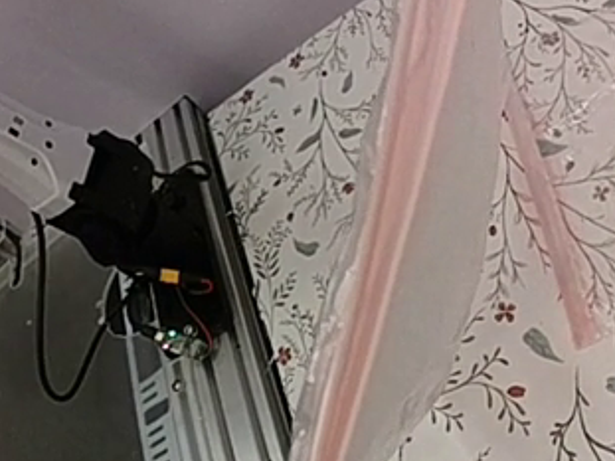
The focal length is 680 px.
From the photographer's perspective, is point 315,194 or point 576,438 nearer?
point 576,438

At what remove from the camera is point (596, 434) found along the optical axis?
0.35 metres

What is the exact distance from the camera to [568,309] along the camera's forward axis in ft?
1.31

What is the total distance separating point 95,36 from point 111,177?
24.3 centimetres

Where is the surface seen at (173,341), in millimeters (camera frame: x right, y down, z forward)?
(-112, 92, 549)

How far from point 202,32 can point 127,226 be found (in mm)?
285

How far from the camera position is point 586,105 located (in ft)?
1.50

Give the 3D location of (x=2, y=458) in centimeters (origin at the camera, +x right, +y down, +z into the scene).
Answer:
(-32.4, 24.0, 63.8)

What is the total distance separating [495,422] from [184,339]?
0.27 meters

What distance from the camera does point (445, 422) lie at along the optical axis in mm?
408

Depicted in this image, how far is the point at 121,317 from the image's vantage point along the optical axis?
2.054 ft

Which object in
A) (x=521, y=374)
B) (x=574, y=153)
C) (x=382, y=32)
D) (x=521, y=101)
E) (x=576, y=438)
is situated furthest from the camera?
(x=382, y=32)

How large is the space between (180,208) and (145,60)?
19.1cm

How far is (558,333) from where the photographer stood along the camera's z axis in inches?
15.54

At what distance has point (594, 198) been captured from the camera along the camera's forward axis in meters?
0.42

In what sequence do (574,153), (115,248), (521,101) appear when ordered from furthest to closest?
(115,248) → (521,101) → (574,153)

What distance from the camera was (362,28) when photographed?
64.0 centimetres

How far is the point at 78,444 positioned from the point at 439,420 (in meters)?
0.35

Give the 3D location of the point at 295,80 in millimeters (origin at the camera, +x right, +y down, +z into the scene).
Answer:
(-12, -149, 657)

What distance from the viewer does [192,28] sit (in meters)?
0.69

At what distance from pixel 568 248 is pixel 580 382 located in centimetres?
9.1

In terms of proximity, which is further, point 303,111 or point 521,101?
point 303,111

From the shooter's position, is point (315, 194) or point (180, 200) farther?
point (180, 200)
